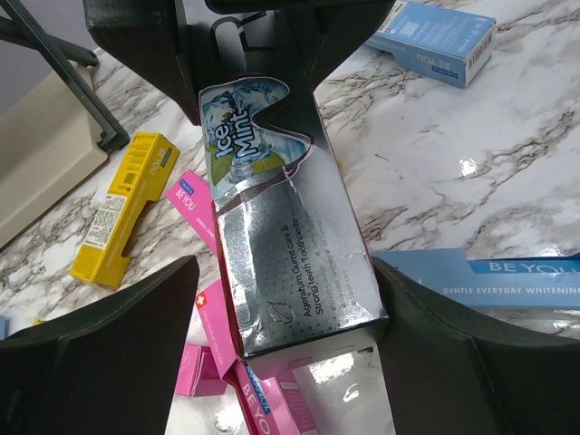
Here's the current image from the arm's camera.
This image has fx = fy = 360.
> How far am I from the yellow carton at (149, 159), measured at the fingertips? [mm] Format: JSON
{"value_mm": 258}
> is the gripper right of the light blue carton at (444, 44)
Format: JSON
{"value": false}
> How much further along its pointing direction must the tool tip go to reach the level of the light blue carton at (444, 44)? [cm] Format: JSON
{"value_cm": 18.2}
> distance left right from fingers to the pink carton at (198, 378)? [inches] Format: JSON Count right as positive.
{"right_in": -2.2}
